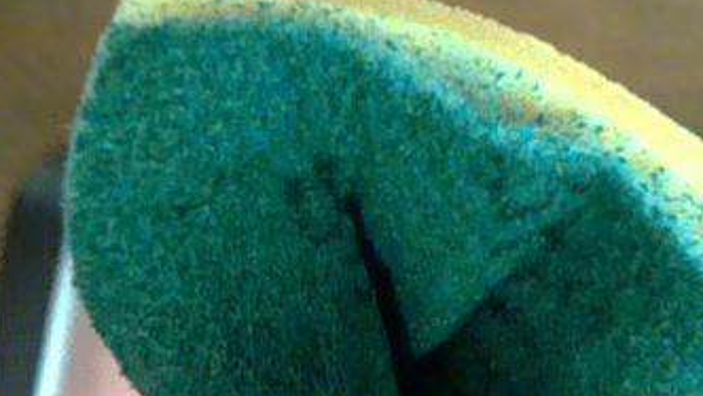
The real-world distance between the spot at pixel (x=47, y=339) and the spot at pixel (x=596, y=56) is approximately 23.8 cm.
The depth gap between the spot at pixel (x=62, y=354) and the farther spot at pixel (x=583, y=3) is 4.7 cm.
The photo places the spot at pixel (x=47, y=339) at a depth of 24.1 cm.
The spot at pixel (x=261, y=310) has a depth from the camera of 7.0 cm.
From the viewpoint of this photo, the spot at pixel (x=257, y=303) is 7.0 cm away.
